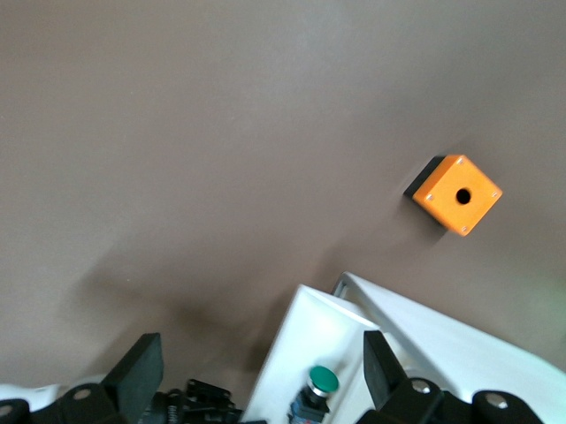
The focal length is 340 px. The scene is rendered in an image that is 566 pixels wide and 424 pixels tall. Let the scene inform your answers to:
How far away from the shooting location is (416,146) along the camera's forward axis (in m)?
0.47

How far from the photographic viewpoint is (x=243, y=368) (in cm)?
50.7

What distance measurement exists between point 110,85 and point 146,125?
64 millimetres

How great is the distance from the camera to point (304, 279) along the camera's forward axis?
1.611ft

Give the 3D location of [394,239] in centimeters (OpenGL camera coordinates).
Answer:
(15.8, -3.8, -49.2)

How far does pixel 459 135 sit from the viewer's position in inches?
18.70

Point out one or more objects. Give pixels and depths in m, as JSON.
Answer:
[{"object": "drawer", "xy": [309, 339], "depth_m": 0.417}]

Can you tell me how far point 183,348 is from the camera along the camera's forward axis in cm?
49.4

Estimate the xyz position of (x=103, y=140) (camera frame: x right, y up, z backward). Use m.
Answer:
(-0.234, 0.094, -0.437)

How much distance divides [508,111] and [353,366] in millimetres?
408

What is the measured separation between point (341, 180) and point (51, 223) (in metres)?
0.39

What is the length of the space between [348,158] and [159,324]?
0.35m

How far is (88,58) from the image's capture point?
0.42 m

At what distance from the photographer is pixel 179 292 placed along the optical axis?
1.571 feet

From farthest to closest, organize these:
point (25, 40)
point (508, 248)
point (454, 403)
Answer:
point (508, 248), point (25, 40), point (454, 403)

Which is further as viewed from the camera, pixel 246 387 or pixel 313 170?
pixel 246 387

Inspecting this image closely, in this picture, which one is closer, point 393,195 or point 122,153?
point 122,153

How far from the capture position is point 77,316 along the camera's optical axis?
47.2 cm
